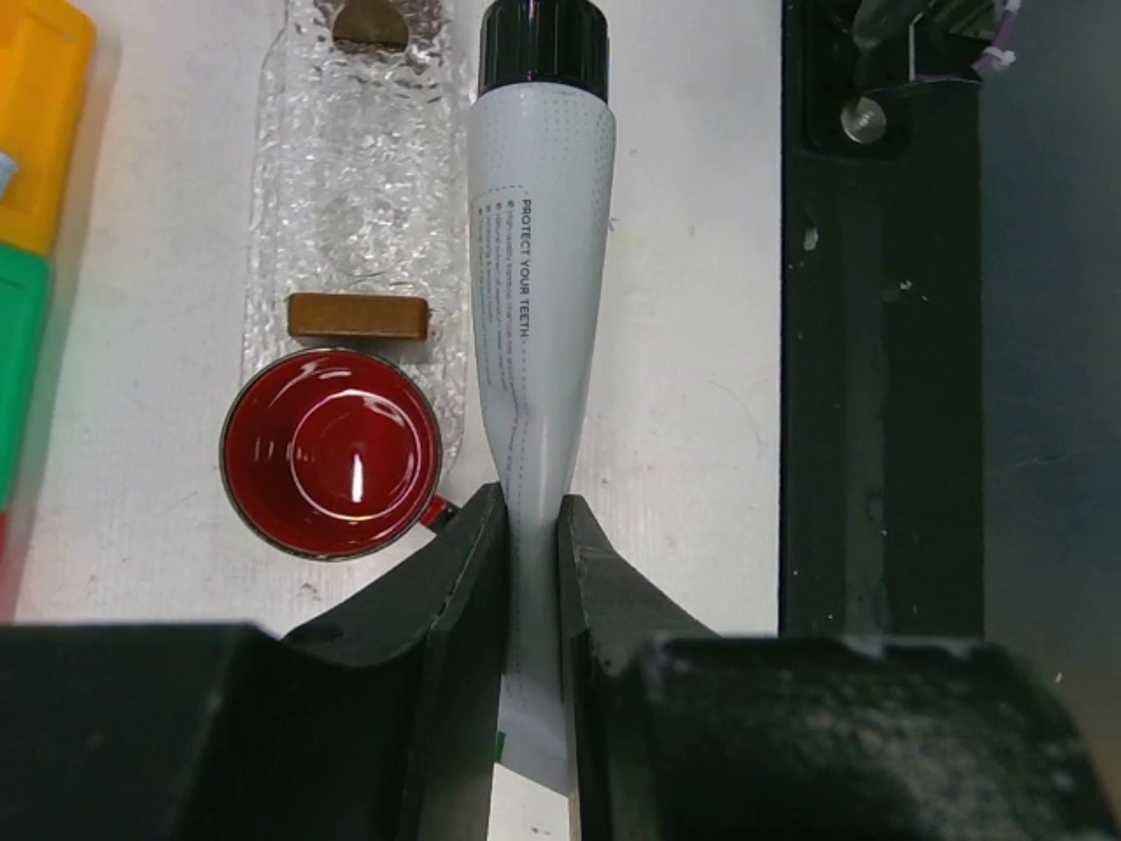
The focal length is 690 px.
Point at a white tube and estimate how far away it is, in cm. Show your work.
Pixel: (543, 135)
Edges: (542, 83), (542, 784)
Span in the image = 784 − 83 = 701 px
Physical span ≈ 13.1 cm
Depth = focal length × physical span / span in the image = 690 × 13.1 / 701 = 12.9 cm
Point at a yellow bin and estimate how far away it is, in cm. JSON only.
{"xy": [44, 34], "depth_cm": 31.7}
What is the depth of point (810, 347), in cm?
41.7
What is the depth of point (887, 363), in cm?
42.4
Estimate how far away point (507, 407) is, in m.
0.133
